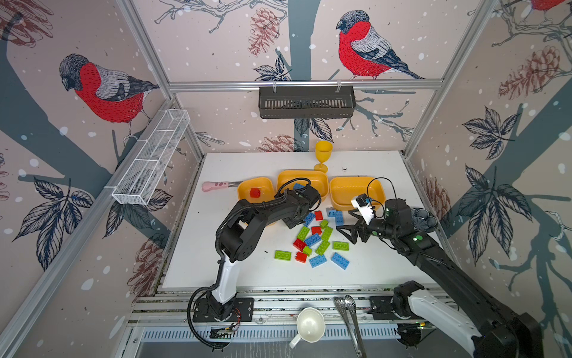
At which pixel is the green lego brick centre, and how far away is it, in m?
(303, 234), 0.926 m
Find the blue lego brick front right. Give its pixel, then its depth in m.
(341, 262), 0.837 m
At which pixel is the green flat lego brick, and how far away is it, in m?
(287, 256), 0.863 m
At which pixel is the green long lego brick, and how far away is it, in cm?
(321, 249), 87.2 cm
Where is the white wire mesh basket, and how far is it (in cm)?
(160, 145), 85.0 cm
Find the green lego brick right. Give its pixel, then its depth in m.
(340, 245), 0.890 m
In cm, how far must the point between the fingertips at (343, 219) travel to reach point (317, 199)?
11.8
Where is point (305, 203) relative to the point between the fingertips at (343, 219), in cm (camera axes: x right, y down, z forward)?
-14.0, -6.7, -5.9
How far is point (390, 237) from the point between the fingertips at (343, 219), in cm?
17.2
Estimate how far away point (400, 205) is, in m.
0.620
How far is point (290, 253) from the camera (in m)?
0.871
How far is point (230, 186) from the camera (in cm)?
110.1
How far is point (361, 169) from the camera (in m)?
1.185
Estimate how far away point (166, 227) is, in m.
0.966
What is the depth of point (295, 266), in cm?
84.5
